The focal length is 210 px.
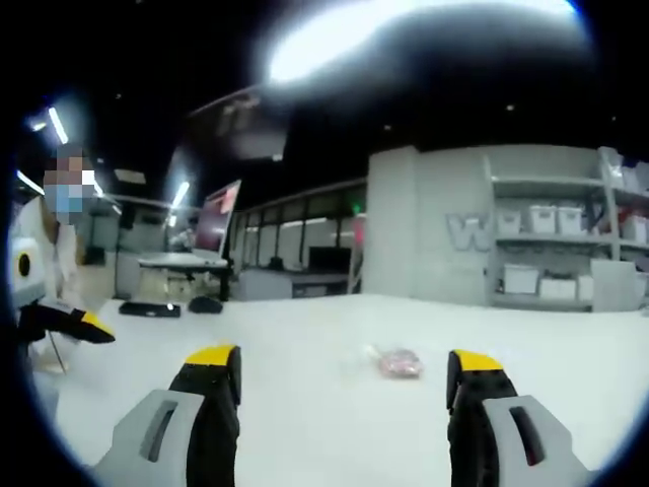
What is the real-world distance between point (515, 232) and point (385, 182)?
1881mm

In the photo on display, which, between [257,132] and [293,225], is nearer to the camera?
[257,132]

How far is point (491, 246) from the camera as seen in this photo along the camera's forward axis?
160.1 cm

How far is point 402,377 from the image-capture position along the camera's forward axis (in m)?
0.264

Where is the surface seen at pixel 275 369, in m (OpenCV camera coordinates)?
(-0.091, 0.170, 0.266)

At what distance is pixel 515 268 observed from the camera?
1604 mm

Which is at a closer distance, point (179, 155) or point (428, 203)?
point (179, 155)

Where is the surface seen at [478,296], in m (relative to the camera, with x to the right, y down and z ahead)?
(0.813, 0.264, 1.049)

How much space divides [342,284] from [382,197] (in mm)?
1325

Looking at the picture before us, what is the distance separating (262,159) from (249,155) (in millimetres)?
51

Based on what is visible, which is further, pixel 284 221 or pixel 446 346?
pixel 284 221

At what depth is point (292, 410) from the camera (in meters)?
0.178

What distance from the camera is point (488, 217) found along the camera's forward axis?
84.93 inches

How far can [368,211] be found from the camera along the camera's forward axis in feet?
9.847

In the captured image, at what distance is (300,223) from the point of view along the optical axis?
4.612 m

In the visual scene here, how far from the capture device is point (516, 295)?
1495 mm

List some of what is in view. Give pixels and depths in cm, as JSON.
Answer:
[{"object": "table", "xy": [304, 335], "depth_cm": 43.3}, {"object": "resealable bag", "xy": [398, 362], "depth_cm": 27.7}]

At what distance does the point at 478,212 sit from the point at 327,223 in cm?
279.9
